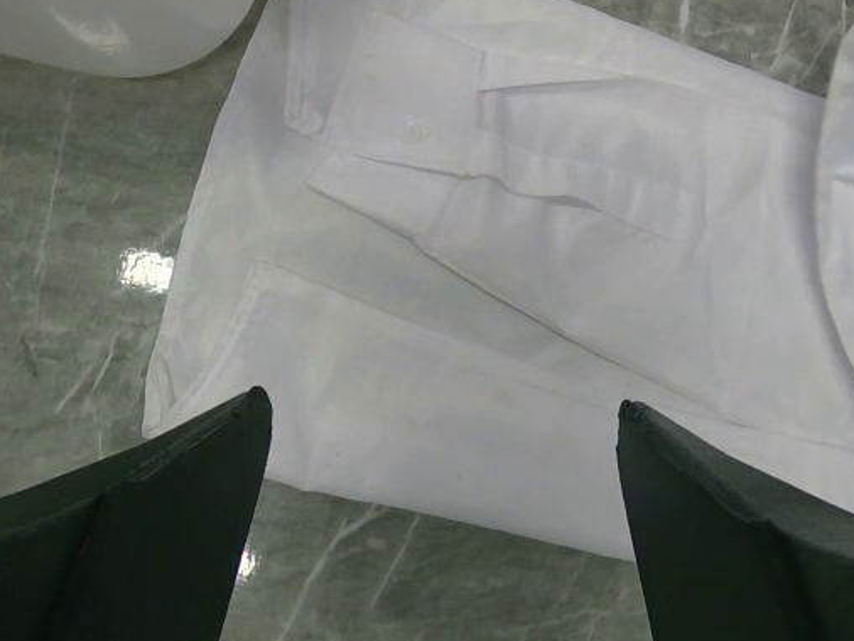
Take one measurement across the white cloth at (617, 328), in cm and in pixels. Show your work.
Real size ≈ 26.5 cm
Opposite edges: (547, 539), (708, 56)
Size in the image = sqrt((708 - 547)^2 + (539 - 56)^2) = 509 px
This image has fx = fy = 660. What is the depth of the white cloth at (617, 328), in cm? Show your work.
Depth = focal length * real size / size in the image = 660 * 26.5 / 509 = 34.4 cm
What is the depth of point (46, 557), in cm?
7.2
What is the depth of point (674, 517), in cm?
11.0
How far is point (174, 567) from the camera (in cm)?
10.3
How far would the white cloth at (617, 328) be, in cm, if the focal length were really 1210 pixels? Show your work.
Depth = focal length * real size / size in the image = 1210 * 26.5 / 509 = 63.0 cm
